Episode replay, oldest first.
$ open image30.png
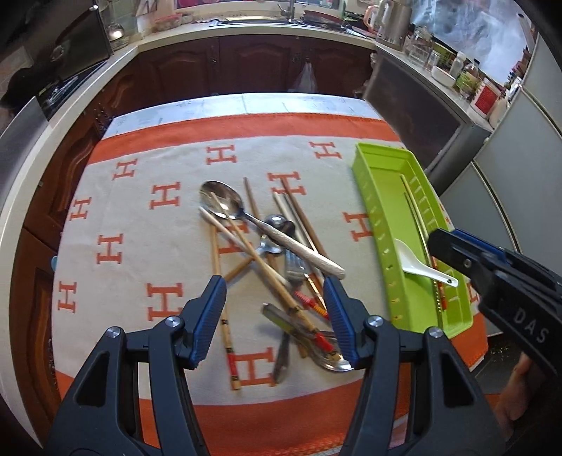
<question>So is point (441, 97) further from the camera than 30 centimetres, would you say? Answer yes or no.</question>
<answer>Yes</answer>
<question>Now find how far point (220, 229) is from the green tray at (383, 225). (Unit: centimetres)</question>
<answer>19.8 centimetres</answer>
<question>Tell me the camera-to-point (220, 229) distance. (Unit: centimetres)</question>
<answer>25.4 centimetres</answer>
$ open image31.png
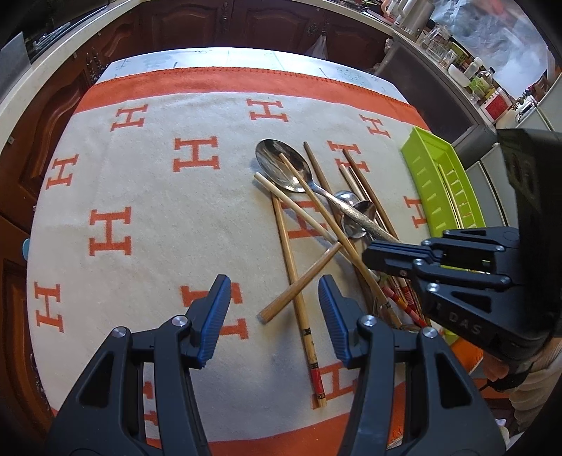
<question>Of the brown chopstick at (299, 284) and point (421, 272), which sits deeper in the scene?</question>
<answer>The brown chopstick at (299, 284)</answer>
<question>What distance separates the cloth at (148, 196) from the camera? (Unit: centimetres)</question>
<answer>16.9 centimetres</answer>
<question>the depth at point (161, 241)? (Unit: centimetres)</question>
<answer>15.8 centimetres</answer>
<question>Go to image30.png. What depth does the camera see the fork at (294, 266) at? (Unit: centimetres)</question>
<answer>24.1 centimetres</answer>
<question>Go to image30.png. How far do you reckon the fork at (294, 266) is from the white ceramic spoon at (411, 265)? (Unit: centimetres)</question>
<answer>16.0 centimetres</answer>
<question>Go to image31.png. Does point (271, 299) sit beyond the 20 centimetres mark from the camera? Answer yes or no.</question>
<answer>No</answer>
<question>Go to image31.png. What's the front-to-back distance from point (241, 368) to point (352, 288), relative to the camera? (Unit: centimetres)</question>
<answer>4.5 centimetres</answer>
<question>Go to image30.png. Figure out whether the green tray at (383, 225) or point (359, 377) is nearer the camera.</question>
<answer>Point (359, 377)</answer>
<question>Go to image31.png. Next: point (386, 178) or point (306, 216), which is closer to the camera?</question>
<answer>Point (306, 216)</answer>
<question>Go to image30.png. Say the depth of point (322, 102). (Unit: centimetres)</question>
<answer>45.0 centimetres</answer>
